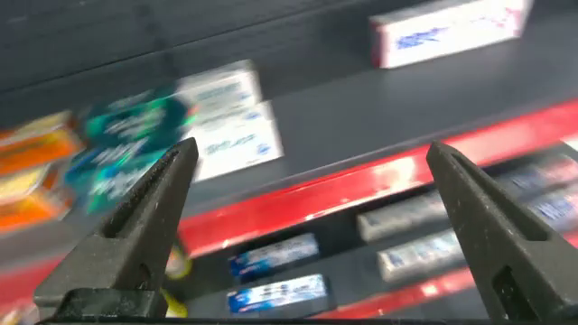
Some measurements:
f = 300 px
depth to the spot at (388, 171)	0.299 meters
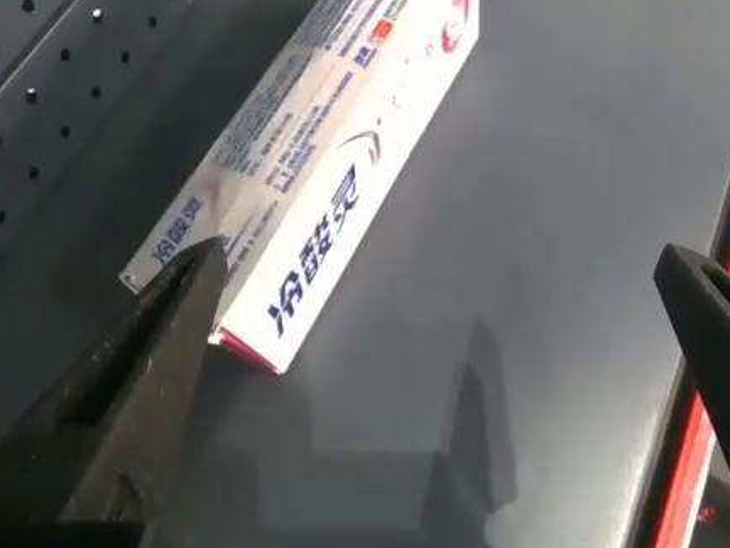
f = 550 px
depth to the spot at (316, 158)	0.182 meters
